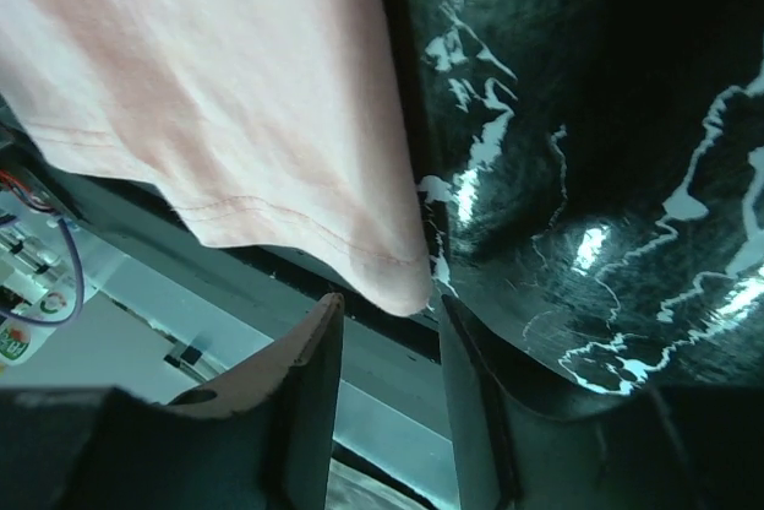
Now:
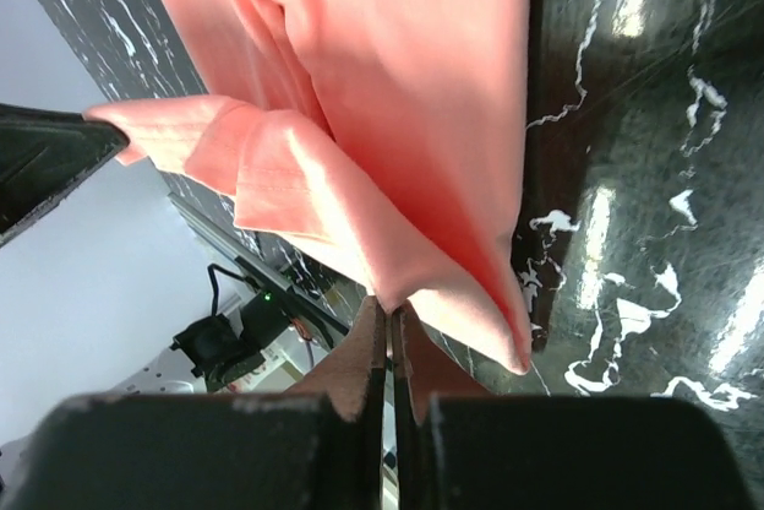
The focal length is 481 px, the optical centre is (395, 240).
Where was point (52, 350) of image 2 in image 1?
out of view
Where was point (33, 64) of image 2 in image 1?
out of view
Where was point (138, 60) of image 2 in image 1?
out of view
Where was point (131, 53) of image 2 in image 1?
out of view
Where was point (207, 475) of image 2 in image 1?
on the gripper
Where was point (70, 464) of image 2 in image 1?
on the gripper
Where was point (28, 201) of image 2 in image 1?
out of view
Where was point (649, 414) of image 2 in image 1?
on the gripper
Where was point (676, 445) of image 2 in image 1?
on the gripper
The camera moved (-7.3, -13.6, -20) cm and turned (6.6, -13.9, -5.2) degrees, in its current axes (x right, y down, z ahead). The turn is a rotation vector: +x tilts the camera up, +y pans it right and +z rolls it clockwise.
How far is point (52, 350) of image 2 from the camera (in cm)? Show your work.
In image 1: out of view, so can't triangulate
Depth by eye ≈ 77.9 cm
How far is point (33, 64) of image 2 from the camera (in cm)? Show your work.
In image 1: out of view, so can't triangulate
Depth by eye ≈ 59.3 cm
